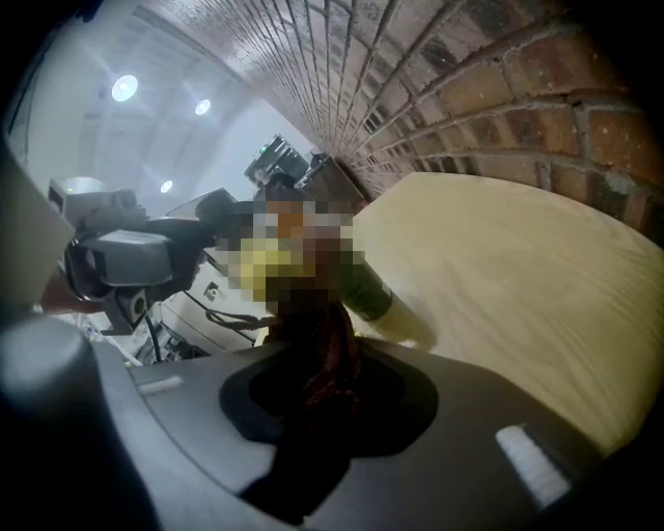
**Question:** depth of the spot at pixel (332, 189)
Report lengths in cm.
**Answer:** 176.6cm.

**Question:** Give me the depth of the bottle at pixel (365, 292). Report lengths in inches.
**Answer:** 6.1in.

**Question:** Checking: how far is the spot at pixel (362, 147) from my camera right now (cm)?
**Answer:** 69.3cm.

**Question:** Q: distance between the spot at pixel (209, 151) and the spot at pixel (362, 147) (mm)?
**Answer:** 5553mm.

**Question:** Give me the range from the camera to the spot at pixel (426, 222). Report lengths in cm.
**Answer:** 23.0cm.

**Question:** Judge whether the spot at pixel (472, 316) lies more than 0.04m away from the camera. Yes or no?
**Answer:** Yes.

